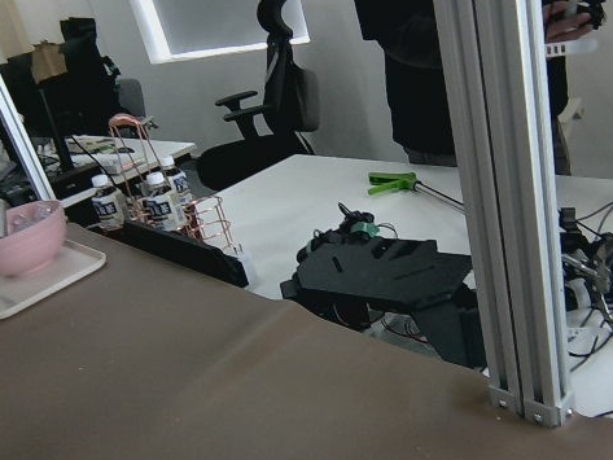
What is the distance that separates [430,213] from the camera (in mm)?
1190

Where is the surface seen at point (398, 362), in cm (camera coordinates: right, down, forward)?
(9.8, 14.1, 63.2)

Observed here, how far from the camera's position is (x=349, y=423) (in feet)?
1.872

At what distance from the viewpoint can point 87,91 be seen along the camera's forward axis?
2.119m

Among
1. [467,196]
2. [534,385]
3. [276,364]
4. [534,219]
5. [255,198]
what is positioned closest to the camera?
[534,219]

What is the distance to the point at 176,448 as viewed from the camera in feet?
1.986

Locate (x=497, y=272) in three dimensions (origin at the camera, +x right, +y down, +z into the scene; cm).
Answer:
(15.0, 3.4, 46.6)

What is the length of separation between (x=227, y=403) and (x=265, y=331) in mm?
125

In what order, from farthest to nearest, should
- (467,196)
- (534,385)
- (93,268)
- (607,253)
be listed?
(93,268)
(607,253)
(534,385)
(467,196)

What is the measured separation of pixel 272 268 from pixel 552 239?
767mm

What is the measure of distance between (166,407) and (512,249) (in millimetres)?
427

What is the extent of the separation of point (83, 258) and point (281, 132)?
1.993m

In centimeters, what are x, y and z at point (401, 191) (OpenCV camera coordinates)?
(21.2, -8.7, 133.8)

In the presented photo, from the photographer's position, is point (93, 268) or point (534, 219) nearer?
point (534, 219)

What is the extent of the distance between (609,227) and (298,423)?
0.660 m

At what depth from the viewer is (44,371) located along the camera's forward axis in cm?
81.7

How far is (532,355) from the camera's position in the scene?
0.479 metres

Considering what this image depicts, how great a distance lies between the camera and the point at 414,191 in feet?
4.333

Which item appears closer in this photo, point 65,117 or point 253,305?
point 253,305

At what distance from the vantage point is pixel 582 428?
0.489 meters

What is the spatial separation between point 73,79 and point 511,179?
79.35 inches

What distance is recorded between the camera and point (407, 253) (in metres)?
0.816
